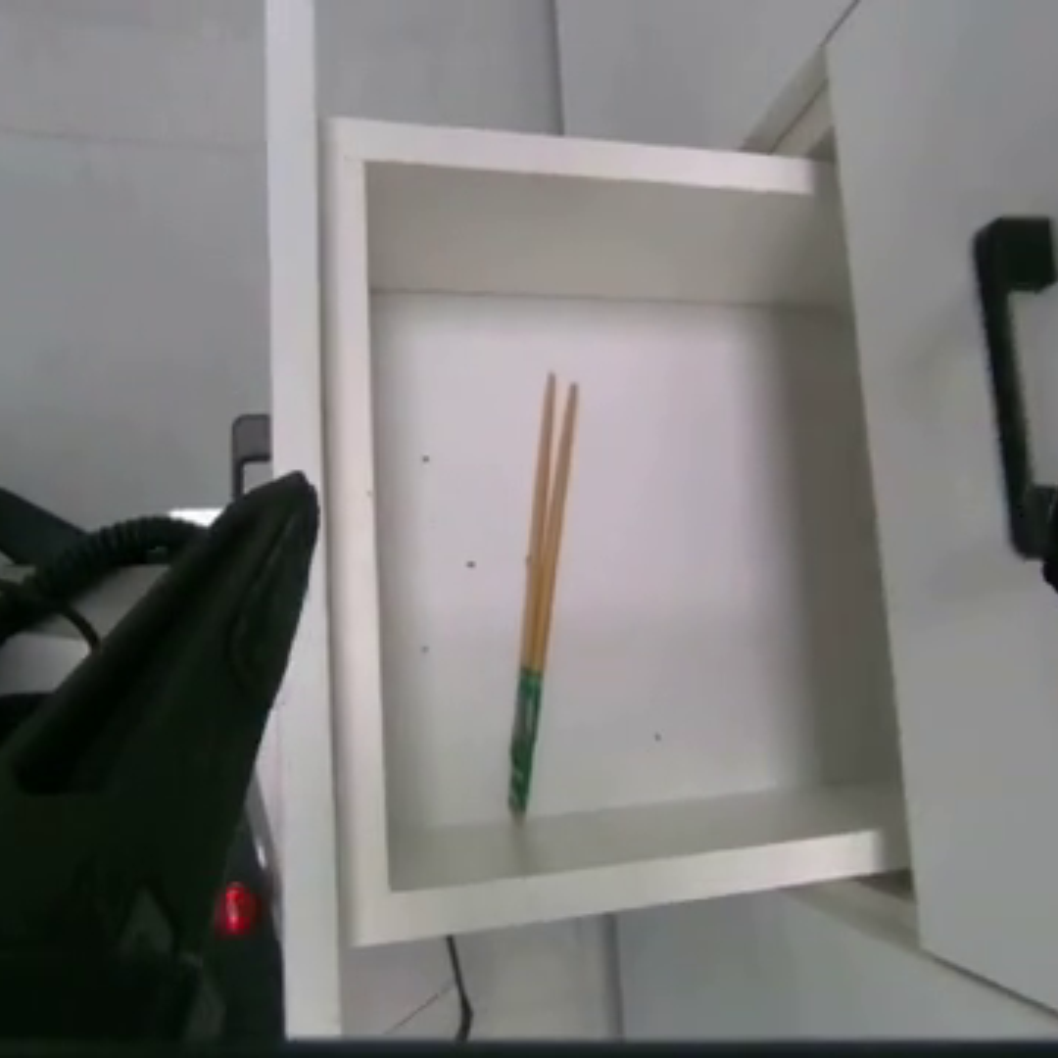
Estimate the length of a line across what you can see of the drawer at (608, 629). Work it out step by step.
Actual size ≈ 31.2 cm
Edge pixels: (580, 142), (625, 905)
Size in pixels = √((625 − 580)² + (905 − 142)²) = 764 px
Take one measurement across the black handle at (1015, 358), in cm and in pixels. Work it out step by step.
Actual size ≈ 9.6 cm
Edge pixels: (1015, 218), (1015, 548)
Size in pixels = 548 − 218 = 330 px
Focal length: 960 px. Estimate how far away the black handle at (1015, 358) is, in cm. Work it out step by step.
Distance = focal length × actual size / size in pixels = 960 × 9.6 / 330 = 27.9 cm
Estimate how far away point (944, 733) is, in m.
0.340
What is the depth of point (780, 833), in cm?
40.9
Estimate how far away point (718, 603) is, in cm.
53.1
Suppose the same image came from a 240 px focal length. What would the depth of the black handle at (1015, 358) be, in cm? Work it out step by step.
Distance = focal length × actual size / size in pixels = 240 × 9.6 / 330 = 7.0 cm
